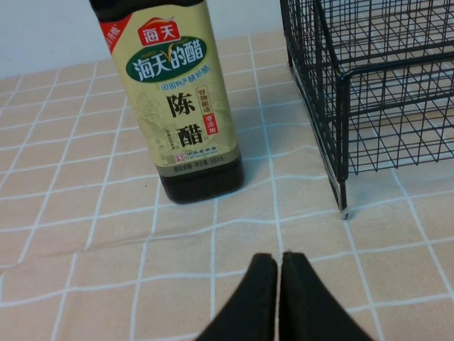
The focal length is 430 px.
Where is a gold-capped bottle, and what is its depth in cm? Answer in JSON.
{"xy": [159, 35], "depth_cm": 25.3}
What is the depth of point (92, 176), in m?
0.40
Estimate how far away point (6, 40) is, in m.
0.55
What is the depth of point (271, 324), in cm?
8.2
